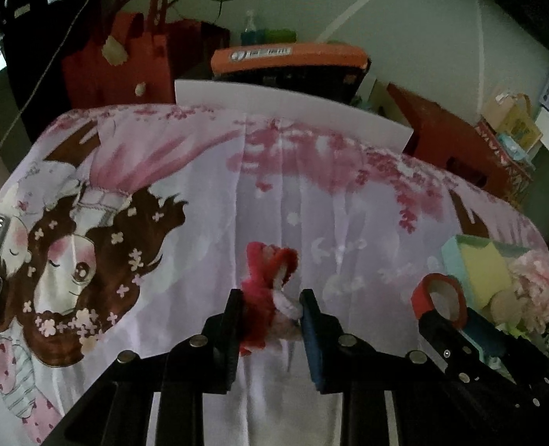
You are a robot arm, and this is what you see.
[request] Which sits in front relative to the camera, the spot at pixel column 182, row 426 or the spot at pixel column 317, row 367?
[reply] Of the spot at pixel column 317, row 367 and the spot at pixel column 182, row 426, the one nearer the lens is the spot at pixel column 182, row 426.
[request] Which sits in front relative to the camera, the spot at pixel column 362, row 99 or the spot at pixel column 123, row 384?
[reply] Of the spot at pixel column 123, row 384 and the spot at pixel column 362, row 99, the one nearer the lens is the spot at pixel column 123, row 384.
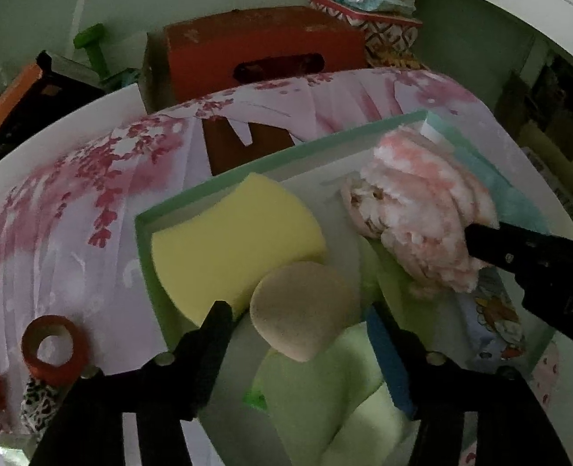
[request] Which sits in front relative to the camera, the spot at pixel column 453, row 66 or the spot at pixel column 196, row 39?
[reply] Of the spot at pixel column 196, row 39 and the spot at pixel column 453, row 66, the one nearer the lens is the spot at pixel column 196, row 39.
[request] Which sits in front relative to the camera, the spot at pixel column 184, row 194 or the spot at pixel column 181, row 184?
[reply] Of the spot at pixel column 181, row 184 and the spot at pixel column 184, row 194, the one nearer the lens is the spot at pixel column 184, row 194.
